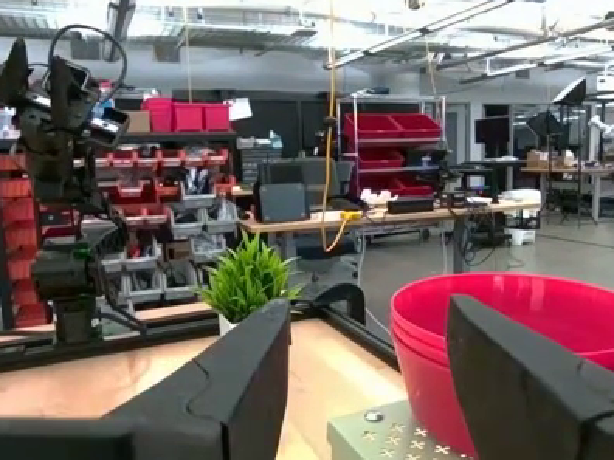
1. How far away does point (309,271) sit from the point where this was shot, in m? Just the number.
3.252
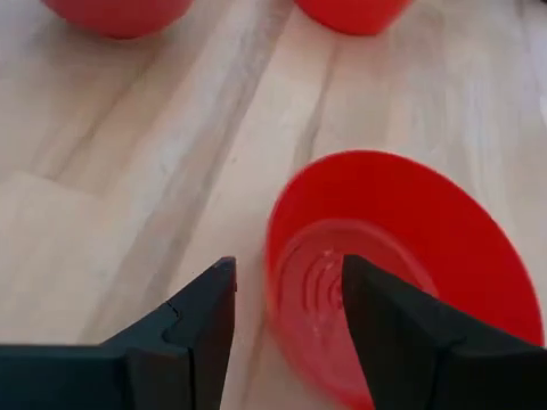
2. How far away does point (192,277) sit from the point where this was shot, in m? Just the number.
0.168
